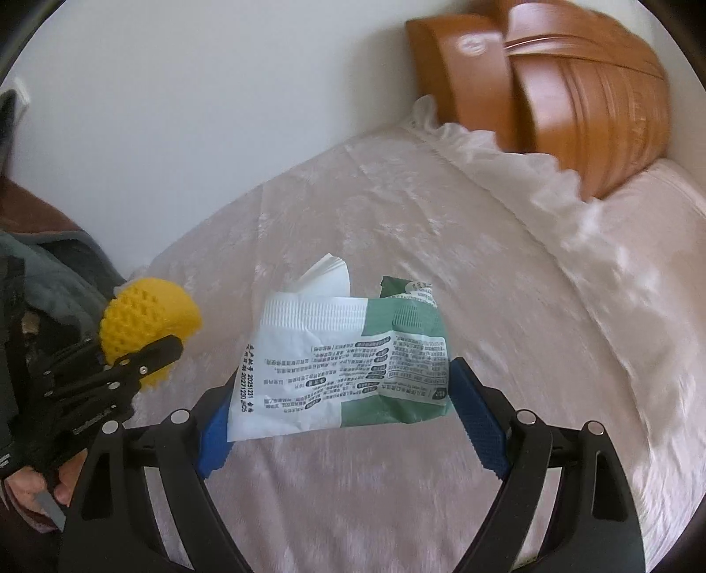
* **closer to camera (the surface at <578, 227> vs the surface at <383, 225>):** The surface at <578, 227>
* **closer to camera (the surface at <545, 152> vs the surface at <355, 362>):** The surface at <355, 362>
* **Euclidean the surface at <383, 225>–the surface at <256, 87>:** 325 mm
